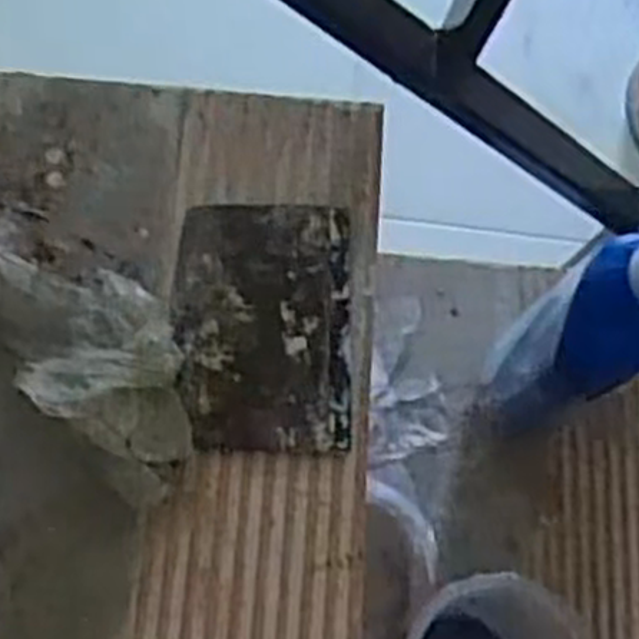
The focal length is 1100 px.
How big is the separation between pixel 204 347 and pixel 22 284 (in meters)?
0.090

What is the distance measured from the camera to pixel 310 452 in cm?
49.8

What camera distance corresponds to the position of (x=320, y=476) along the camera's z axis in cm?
49.8

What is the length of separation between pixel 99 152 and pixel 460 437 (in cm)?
31.8

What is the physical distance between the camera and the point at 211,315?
51.3cm

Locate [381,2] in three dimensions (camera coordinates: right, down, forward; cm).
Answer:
(2.9, -14.9, 51.1)

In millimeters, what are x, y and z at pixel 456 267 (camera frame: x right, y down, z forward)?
(92, -36, 761)

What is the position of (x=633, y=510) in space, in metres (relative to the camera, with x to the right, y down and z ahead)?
(0.192, 0.117, 0.715)

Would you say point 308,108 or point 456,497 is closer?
point 308,108

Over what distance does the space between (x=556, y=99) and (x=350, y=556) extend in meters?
1.020

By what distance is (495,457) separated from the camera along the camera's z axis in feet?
2.428

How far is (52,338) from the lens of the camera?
0.494m

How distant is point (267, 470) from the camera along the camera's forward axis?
495 millimetres

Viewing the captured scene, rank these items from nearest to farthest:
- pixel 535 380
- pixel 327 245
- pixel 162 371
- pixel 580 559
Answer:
pixel 162 371
pixel 327 245
pixel 535 380
pixel 580 559

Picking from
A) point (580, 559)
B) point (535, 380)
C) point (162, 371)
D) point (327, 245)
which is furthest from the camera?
point (580, 559)

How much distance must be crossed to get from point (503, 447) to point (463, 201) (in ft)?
1.733

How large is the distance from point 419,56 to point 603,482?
32.7 cm

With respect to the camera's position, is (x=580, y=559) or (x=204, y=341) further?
(x=580, y=559)

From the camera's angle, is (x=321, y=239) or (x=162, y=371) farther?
(x=321, y=239)

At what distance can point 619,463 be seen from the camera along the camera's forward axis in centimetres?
72.5

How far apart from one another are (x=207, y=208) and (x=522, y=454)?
1.028ft

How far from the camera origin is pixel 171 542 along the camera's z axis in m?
0.486

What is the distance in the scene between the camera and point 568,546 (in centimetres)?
71.7
